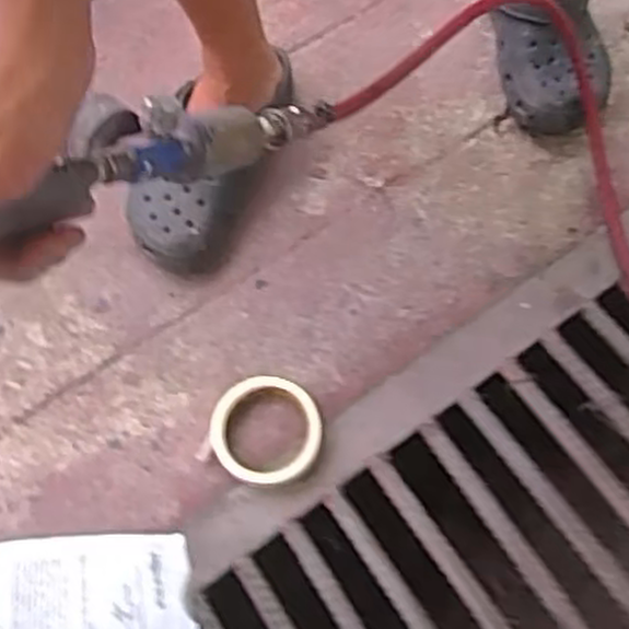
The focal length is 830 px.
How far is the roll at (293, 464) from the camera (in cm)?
73.3
